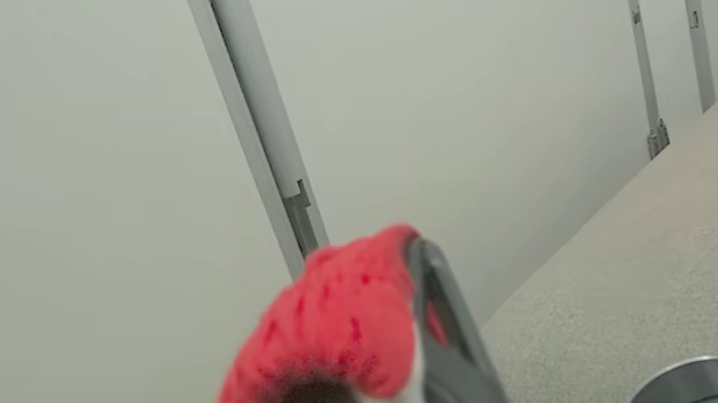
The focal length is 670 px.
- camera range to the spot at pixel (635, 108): 150cm
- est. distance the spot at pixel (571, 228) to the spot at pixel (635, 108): 42cm
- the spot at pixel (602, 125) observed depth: 137cm
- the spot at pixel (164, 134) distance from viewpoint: 67cm
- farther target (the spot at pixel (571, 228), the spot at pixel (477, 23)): The spot at pixel (571, 228)
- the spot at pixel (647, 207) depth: 74cm
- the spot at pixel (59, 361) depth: 59cm
